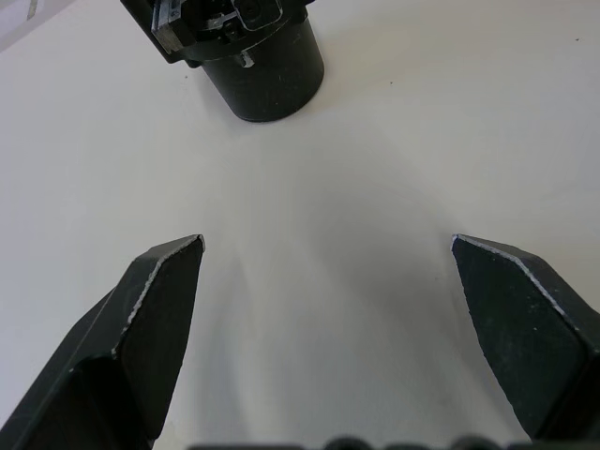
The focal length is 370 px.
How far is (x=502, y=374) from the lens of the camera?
0.076 meters

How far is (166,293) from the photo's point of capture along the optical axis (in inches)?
2.88

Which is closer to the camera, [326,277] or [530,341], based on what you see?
[530,341]

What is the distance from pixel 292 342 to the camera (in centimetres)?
11.5

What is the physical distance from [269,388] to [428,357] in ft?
0.156

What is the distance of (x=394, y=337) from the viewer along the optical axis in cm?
10.4

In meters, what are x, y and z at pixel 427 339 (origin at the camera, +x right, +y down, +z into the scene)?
(0.036, 0.032, 0.101)

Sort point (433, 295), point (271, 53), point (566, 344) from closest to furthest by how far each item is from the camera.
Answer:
1. point (566, 344)
2. point (433, 295)
3. point (271, 53)

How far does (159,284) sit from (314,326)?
58 millimetres

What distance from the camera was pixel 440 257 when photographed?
10.9 centimetres

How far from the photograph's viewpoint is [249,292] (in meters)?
0.128

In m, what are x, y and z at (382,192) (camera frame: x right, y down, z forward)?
(0.028, -0.011, 0.126)

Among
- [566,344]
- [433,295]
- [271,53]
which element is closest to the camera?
[566,344]

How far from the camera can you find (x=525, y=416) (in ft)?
0.227

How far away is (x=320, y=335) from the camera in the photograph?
112 millimetres

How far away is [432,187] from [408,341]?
1.98 inches

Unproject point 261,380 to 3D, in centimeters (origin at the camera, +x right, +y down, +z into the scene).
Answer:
(-1.2, 4.8, 11.3)

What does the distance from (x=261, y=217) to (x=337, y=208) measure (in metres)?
0.030

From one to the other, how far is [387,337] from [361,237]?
33 millimetres

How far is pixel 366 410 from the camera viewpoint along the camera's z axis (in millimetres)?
99

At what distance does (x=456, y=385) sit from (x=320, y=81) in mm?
132

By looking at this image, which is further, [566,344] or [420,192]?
[420,192]

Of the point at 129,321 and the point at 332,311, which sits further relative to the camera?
the point at 332,311
